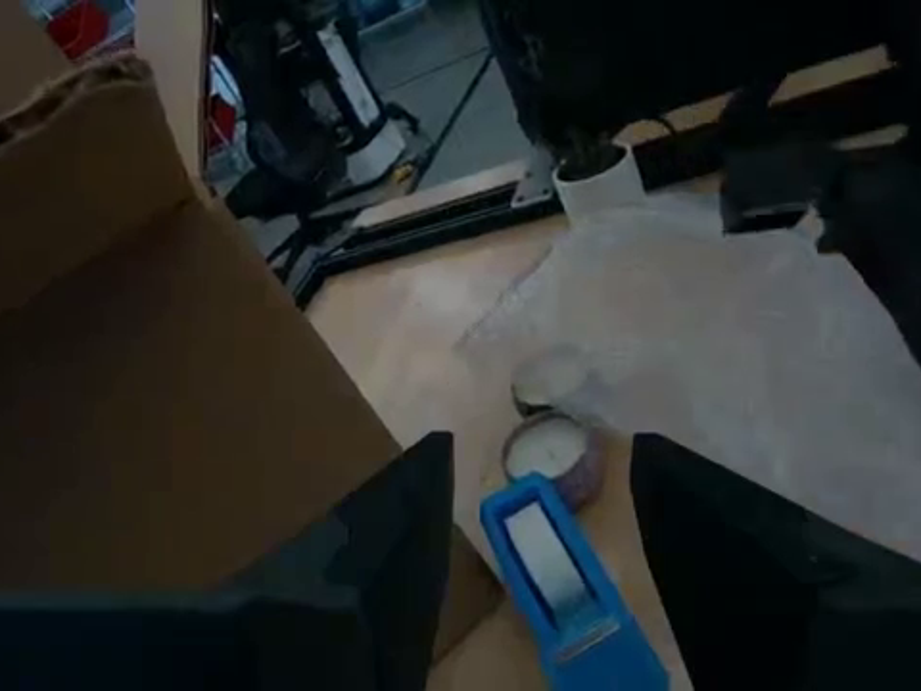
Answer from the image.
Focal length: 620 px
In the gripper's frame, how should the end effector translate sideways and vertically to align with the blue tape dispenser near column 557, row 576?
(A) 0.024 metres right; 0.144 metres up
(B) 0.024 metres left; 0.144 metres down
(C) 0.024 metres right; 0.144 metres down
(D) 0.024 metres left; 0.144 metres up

(C)

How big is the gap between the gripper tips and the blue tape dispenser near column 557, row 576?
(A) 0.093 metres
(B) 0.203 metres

(B)

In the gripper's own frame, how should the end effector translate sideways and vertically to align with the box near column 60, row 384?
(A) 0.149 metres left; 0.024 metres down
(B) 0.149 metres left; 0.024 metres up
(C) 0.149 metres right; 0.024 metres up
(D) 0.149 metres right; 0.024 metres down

(A)

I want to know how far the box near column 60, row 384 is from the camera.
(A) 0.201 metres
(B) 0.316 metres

(A)

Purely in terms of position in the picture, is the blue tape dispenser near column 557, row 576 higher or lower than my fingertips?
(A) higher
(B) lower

(B)

